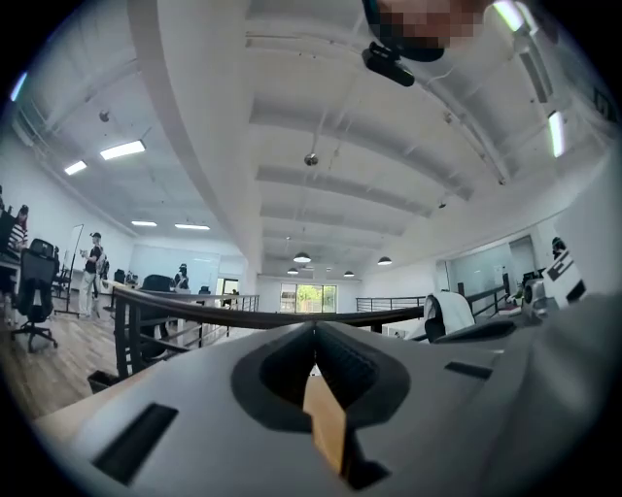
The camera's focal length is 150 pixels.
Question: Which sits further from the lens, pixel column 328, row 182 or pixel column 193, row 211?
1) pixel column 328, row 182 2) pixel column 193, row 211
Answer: 2

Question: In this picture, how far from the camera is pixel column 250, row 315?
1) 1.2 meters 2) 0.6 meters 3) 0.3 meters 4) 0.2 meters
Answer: 2

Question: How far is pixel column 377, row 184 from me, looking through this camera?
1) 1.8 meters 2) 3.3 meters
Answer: 2

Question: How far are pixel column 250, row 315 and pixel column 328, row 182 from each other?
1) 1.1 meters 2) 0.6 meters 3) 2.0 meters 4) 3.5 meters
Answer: 4

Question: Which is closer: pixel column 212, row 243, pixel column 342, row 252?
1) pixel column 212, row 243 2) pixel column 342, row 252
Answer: 1

